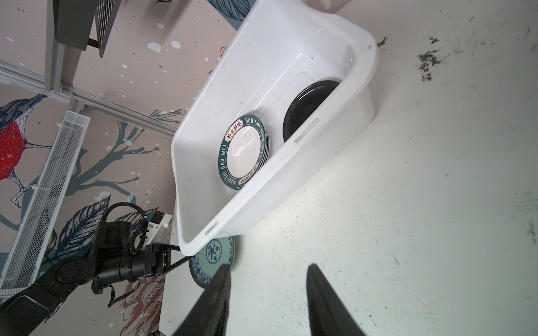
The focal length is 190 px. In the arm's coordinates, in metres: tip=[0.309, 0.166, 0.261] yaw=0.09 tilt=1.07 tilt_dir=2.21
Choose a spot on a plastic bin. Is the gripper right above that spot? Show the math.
Plastic bin: at (320, 162)
Spot straight below the gripper: (388, 254)
Gap right in the image ≈ -0.067 m
Gap up in the image ≈ 0.135 m
Image right, in the arm's axes = (cos(yaw), sin(yaw)) = (cos(0.09), sin(0.09)) = (0.996, 0.090)
Image up, in the arm's axes = (-sin(yaw), cos(yaw)) = (-0.090, 0.996)
Move = gap right × image right + gap up × image up = -0.067 × (0.996, 0.090) + 0.135 × (-0.090, 0.996) = (-0.079, 0.128) m
Target = tip + move = (0.309, 0.166) + (-0.079, 0.128) = (0.230, 0.294) m
Distance to move = √((-0.079)² + 0.128²) = 0.150 m
Lined up (within 0.02 m)? 0.150 ≥ 0.02, so no
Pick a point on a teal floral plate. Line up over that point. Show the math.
Teal floral plate: at (213, 255)
Spot straight below the gripper: (388, 254)
Gap right in the image ≈ -0.384 m
Gap up in the image ≈ -0.012 m
Image right, in the arm's axes = (cos(yaw), sin(yaw)) = (cos(0.09), sin(0.09)) = (0.996, 0.090)
Image up, in the arm's axes = (-sin(yaw), cos(yaw)) = (-0.090, 0.996)
Move = gap right × image right + gap up × image up = -0.384 × (0.996, 0.090) + (-0.012) × (-0.090, 0.996) = (-0.381, -0.047) m
Target = tip + move = (0.309, 0.166) + (-0.381, -0.047) = (-0.072, 0.119) m
Distance to move = √((-0.381)² + (-0.047)²) = 0.384 m
Lined up before moving (within 0.02 m)? 0.384 ≥ 0.02, so no
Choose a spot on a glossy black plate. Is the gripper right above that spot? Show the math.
Glossy black plate: at (308, 104)
Spot straight below the gripper: (388, 254)
Gap right in the image ≈ -0.085 m
Gap up in the image ≈ 0.266 m
Image right, in the arm's axes = (cos(yaw), sin(yaw)) = (cos(0.09), sin(0.09)) = (0.996, 0.090)
Image up, in the arm's axes = (-sin(yaw), cos(yaw)) = (-0.090, 0.996)
Move = gap right × image right + gap up × image up = -0.085 × (0.996, 0.090) + 0.266 × (-0.090, 0.996) = (-0.109, 0.257) m
Target = tip + move = (0.309, 0.166) + (-0.109, 0.257) = (0.200, 0.423) m
Distance to move = √((-0.109)² + 0.257²) = 0.279 m
Lined up (within 0.02 m)? 0.279 ≥ 0.02, so no
